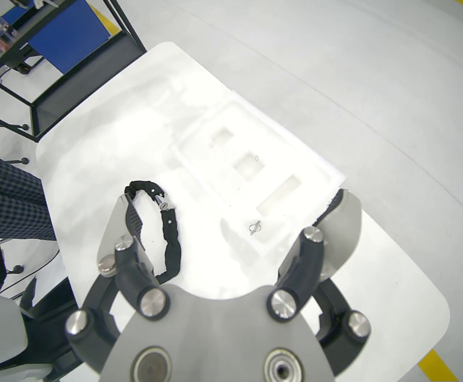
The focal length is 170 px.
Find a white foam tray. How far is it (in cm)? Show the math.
Pixel: (259, 174)
Opposite edges: (220, 208), (289, 132)
Size in pixels = sqrt((289 - 220)^2 + (208 - 132)^2) = 103 px
Actual size ≈ 20.8 cm
Distance from the camera = focal length * actual size / size in pixels = 170 * 20.8 / 103 = 34.3 cm
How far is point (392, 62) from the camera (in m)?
1.06
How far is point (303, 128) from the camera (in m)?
1.06
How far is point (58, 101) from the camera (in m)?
1.00
